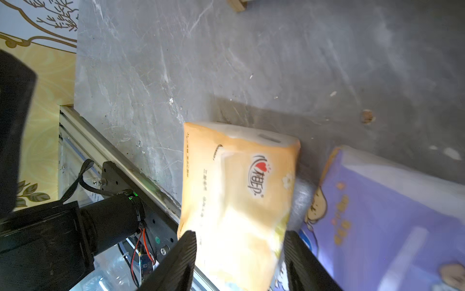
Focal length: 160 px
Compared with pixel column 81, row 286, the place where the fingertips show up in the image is higher.
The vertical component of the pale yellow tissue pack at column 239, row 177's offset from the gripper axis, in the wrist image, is 0.016 meters up.
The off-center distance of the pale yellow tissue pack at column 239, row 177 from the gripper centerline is 0.001 meters right.
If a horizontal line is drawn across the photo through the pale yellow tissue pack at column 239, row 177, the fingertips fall below it.
